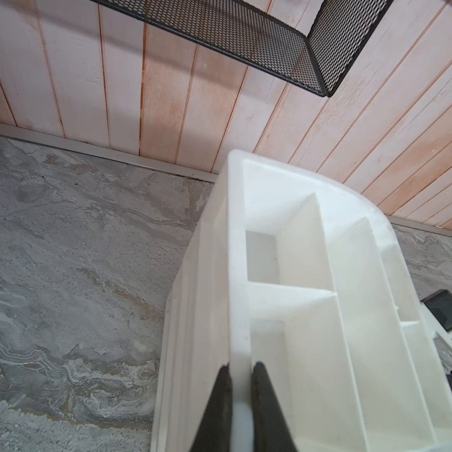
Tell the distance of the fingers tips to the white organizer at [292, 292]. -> roughly 0.070m
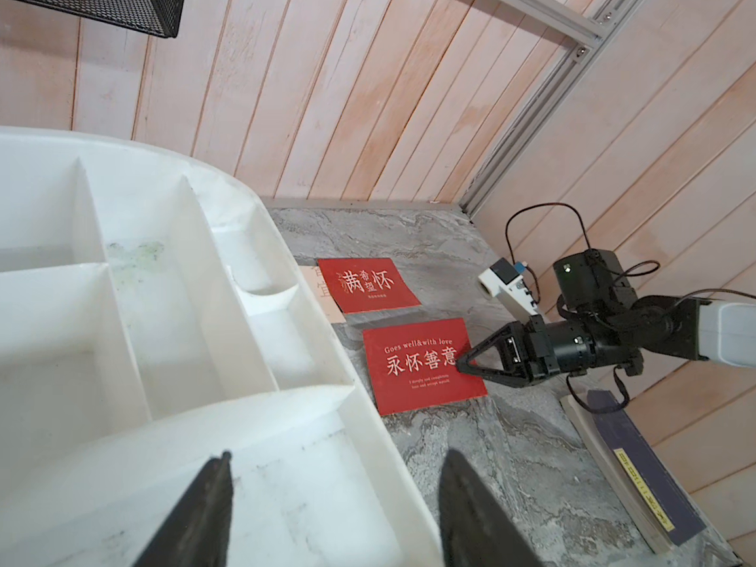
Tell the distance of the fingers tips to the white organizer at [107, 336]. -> roughly 0.115m
